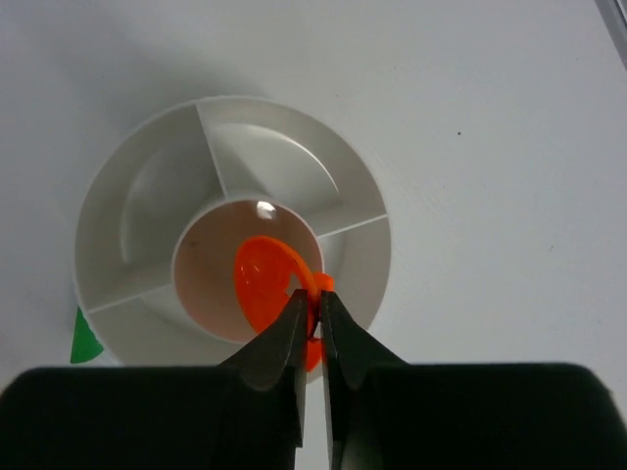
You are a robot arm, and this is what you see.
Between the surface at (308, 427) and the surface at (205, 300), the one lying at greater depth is the surface at (205, 300).
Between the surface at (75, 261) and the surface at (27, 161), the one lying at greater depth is the surface at (27, 161).
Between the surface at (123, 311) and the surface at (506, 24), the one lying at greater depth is the surface at (506, 24).
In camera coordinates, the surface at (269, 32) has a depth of 25.3 cm.
